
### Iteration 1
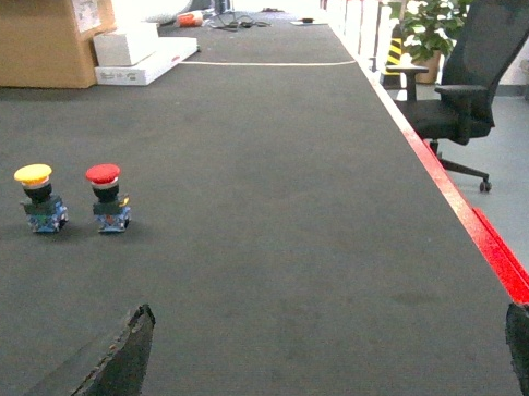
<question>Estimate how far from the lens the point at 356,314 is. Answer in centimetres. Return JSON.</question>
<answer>{"result_cm": 40.7}</answer>

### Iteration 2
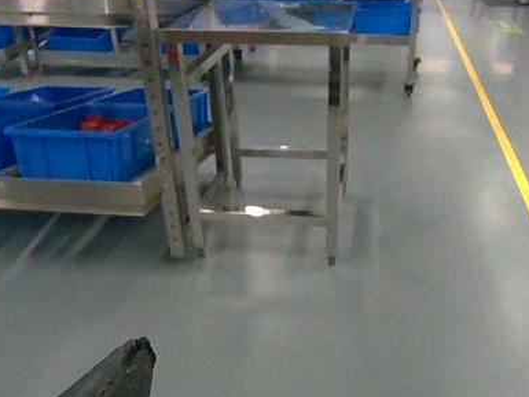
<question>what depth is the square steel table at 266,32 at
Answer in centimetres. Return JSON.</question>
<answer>{"result_cm": 156.5}</answer>

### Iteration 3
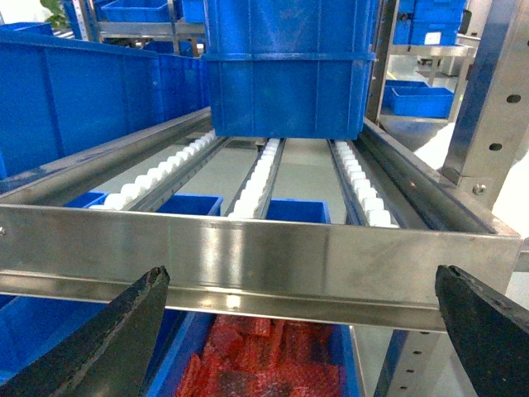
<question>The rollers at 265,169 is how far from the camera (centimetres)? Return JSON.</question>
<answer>{"result_cm": 51.3}</answer>
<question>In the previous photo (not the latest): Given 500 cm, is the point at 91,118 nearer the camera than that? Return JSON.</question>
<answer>{"result": true}</answer>
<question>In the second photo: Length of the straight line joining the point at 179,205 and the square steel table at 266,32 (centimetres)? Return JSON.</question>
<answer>{"result_cm": 64.4}</answer>
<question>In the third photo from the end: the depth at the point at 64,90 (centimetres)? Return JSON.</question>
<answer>{"result_cm": 115.8}</answer>
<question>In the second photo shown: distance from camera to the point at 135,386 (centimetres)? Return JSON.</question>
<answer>{"result_cm": 9.1}</answer>
